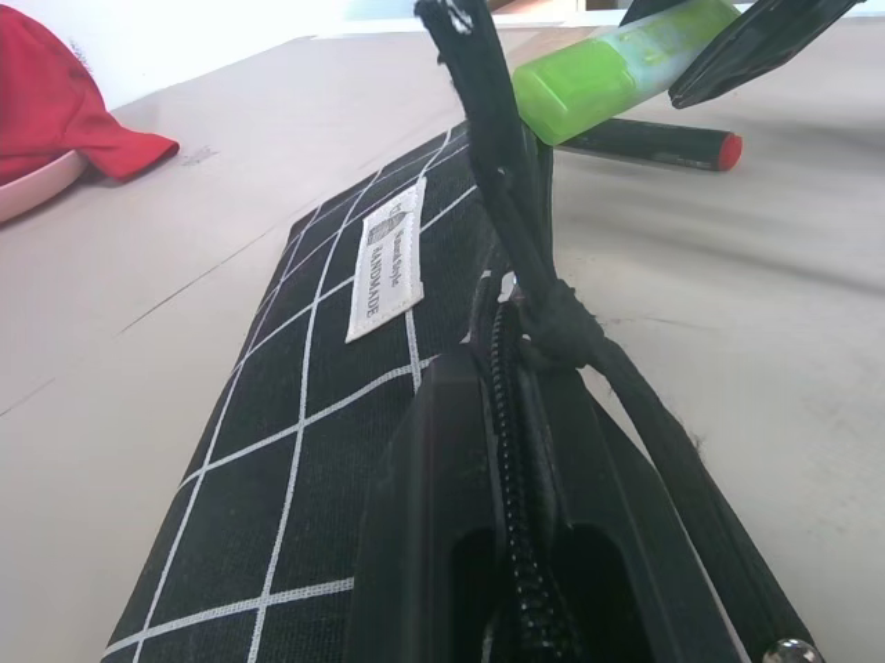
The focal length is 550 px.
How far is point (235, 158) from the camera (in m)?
0.394
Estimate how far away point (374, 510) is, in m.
0.064
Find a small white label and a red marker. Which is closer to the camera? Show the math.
Small white label: pixel (383, 258), depth ~ 16.6 cm
Red marker: pixel (651, 145), depth ~ 27.8 cm
Comparison: 16.6 < 27.8
Closer to the camera: small white label
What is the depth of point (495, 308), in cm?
9.0
